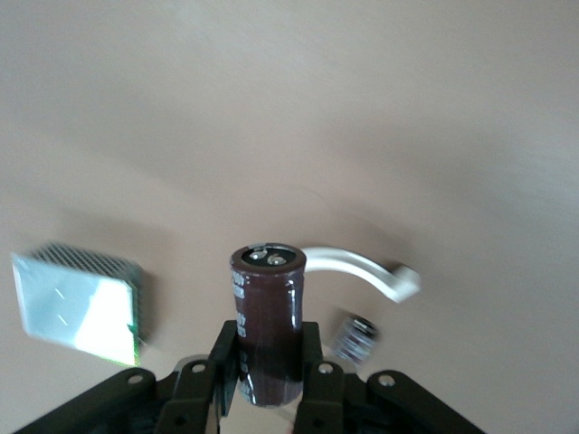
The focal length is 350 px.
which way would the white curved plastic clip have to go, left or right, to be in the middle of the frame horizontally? left
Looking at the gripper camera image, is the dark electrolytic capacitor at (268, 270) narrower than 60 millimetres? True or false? True.
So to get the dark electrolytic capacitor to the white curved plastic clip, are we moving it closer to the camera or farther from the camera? farther
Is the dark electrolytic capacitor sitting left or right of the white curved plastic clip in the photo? left
